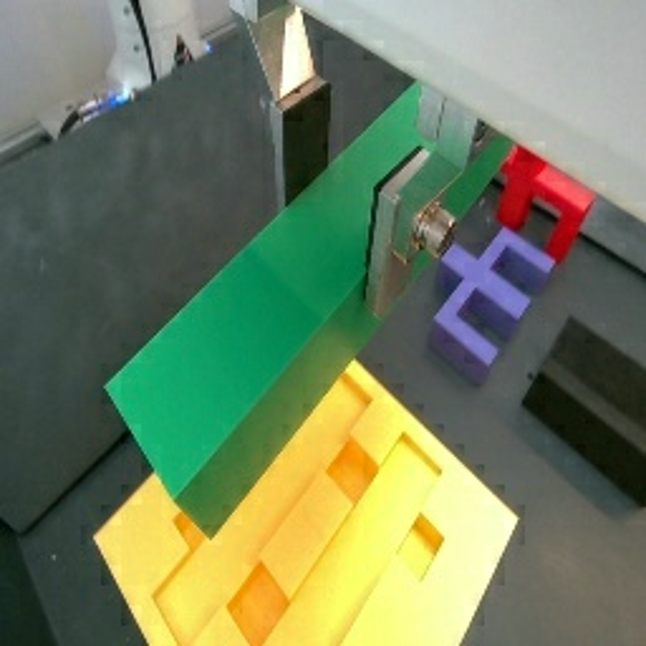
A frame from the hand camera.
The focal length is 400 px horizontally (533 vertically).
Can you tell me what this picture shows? A robot gripper holds a long green block above a yellow board with recessed slots, with purple, red and black pieces lying on a dark surface nearby.
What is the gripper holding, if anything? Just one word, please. Block
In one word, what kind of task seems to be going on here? Assembly
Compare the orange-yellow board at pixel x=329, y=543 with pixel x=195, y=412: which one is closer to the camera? pixel x=195, y=412
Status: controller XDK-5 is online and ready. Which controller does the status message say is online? The controller that is online is XDK-5.
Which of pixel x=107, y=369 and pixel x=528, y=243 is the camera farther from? pixel x=528, y=243
